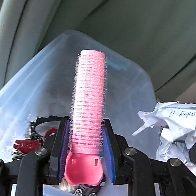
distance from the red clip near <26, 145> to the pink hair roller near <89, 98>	15.1cm
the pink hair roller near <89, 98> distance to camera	11.6cm
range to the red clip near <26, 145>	20.2cm
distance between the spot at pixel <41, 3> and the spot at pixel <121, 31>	32.9cm
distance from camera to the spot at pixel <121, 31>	45.8cm
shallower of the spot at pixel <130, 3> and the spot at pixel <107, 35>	the spot at pixel <130, 3>
